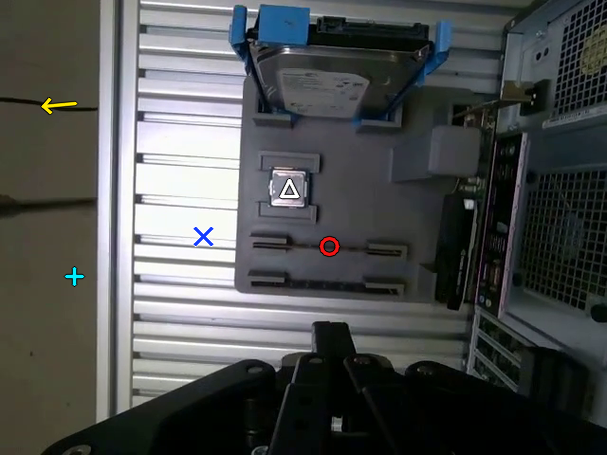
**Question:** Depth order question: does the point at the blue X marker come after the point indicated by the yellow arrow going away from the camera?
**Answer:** No

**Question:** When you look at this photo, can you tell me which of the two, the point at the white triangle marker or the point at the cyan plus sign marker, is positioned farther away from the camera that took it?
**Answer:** The point at the cyan plus sign marker

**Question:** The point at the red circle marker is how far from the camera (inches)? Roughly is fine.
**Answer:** About 14 inches

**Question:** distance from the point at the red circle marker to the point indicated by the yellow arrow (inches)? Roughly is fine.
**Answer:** About 48 inches

